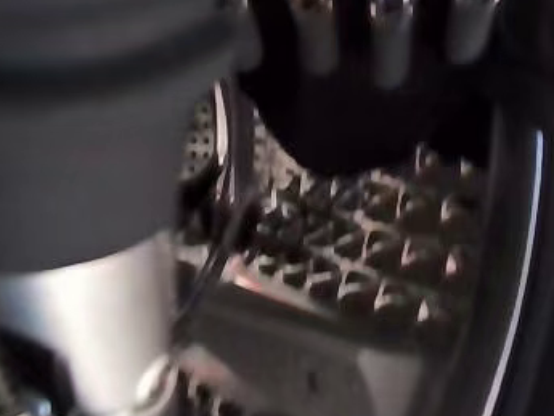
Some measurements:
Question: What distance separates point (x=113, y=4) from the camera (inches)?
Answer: 2.2 inches or so.

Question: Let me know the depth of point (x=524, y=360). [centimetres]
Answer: The depth is 16.9 centimetres.

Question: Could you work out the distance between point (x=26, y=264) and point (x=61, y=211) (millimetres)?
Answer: The distance is about 10 millimetres.

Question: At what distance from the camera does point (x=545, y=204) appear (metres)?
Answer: It's about 0.162 metres away.

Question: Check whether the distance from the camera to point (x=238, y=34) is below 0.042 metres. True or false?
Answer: False.

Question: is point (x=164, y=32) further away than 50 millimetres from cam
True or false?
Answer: True.

